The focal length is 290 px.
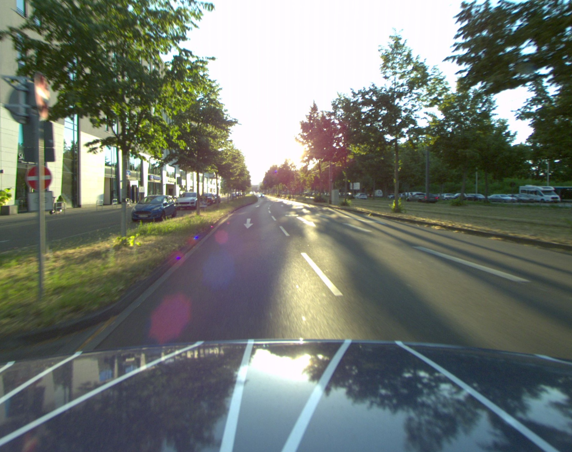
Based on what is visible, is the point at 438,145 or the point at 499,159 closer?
the point at 438,145

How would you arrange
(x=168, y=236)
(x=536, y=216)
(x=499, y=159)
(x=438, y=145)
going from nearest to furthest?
(x=168, y=236) < (x=536, y=216) < (x=438, y=145) < (x=499, y=159)

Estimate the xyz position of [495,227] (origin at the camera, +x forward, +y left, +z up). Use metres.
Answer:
(12.04, -7.78, 0.03)

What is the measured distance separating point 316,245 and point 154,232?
18.8ft

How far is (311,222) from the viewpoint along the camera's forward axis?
51.8 feet

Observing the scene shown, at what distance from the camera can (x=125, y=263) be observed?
5980 mm

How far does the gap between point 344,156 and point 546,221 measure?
45.3ft

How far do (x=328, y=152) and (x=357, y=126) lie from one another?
9059 millimetres

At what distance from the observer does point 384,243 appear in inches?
370

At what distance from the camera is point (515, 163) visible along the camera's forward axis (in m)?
39.0

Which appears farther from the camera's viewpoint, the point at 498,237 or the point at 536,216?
the point at 536,216

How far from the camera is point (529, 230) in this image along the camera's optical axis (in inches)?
463

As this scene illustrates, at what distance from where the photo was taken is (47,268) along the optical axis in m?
5.40

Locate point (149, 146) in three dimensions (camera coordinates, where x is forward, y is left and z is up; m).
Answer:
(7.07, 3.67, 2.11)

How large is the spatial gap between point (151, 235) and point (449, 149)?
27428 mm

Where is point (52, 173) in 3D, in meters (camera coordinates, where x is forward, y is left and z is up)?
(20.60, 18.87, 4.16)

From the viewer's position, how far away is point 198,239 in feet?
31.4

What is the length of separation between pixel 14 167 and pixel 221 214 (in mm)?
14411

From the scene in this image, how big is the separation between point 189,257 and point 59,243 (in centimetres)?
537

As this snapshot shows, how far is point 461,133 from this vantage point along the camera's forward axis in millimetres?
25923

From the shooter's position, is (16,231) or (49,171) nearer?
(16,231)

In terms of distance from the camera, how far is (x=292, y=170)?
214ft

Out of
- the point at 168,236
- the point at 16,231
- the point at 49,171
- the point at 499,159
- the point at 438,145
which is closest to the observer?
the point at 168,236
